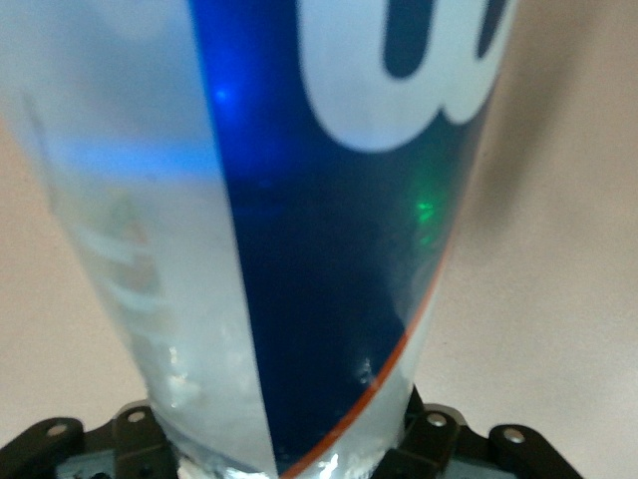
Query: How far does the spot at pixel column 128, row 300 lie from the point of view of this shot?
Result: Approximately 15.3cm
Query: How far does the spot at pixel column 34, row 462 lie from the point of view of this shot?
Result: Approximately 9.2cm
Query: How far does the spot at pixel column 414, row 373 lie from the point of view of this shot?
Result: Approximately 17.9cm
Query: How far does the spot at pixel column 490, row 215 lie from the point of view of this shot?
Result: Approximately 13.4cm
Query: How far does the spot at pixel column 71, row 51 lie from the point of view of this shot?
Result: Approximately 6.9cm
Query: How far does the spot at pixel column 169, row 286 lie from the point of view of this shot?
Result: Approximately 10.0cm
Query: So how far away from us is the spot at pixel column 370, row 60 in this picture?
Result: Approximately 9.0cm
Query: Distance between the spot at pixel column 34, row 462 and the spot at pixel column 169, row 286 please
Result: Approximately 5.2cm
